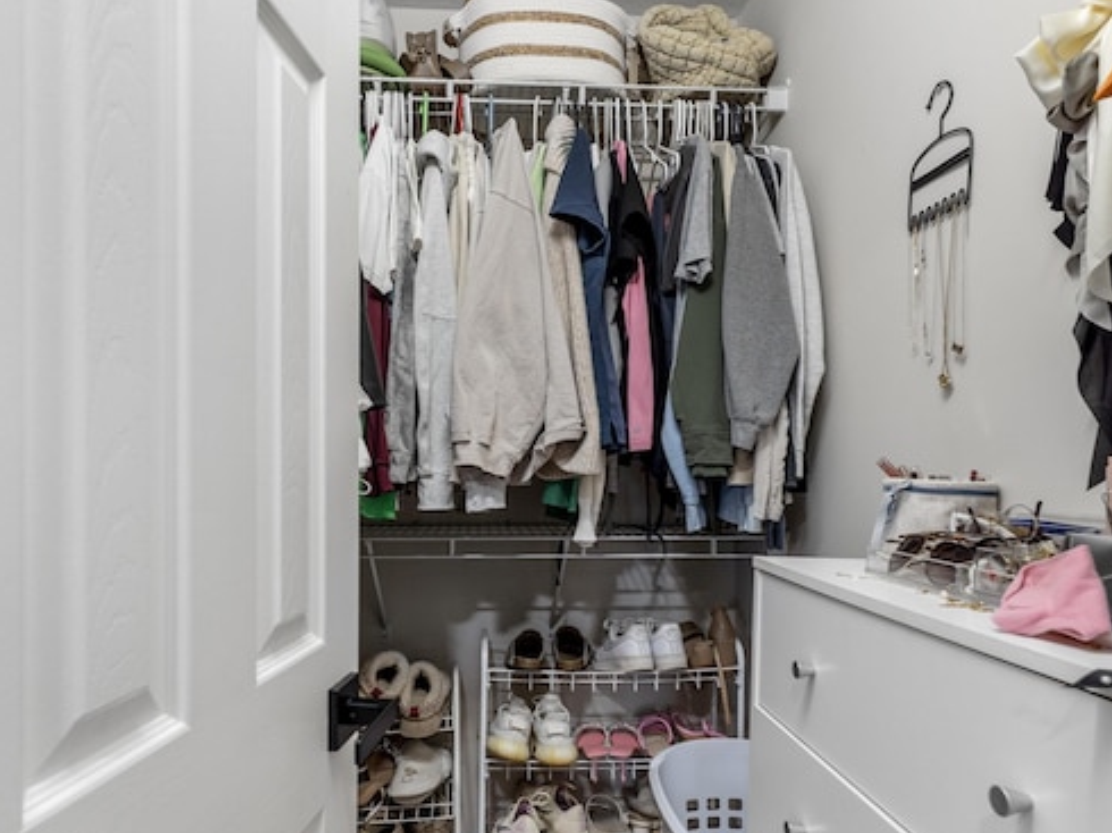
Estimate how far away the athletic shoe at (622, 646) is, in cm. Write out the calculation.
Edges: (593, 659), (653, 658)
True size across the line of sight ≈ 14.9 cm
Apparent size = √((653 − 593)² + (659 − 658)²) = 60 px
Focal length ≈ 710 px
Depth = focal length × true size ÷ apparent size = 710 × 14.9 ÷ 60 = 176.3 cm
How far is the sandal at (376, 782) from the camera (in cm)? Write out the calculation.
Edges: (391, 752), (356, 805)
True size across the line of sight ≈ 14.8 cm
Apparent size = √((391 − 356)² + (805 − 752)²) = 64 px
Depth = focal length × true size ÷ apparent size = 710 × 14.8 ÷ 64 = 164.2 cm
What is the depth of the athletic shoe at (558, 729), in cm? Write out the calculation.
Edges: (553, 692), (556, 766)
True size across the line of sight ≈ 17.9 cm
Apparent size = √((556 − 553)² + (766 − 692)²) = 74 px
Depth = focal length × true size ÷ apparent size = 710 × 17.9 ÷ 74 = 171.7 cm
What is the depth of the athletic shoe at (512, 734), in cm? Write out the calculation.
Edges: (515, 695), (515, 764)
True size across the line of sight ≈ 16.4 cm
Apparent size = 764 − 695 = 69 px
Depth = focal length × true size ÷ apparent size = 710 × 16.4 ÷ 69 = 168.8 cm
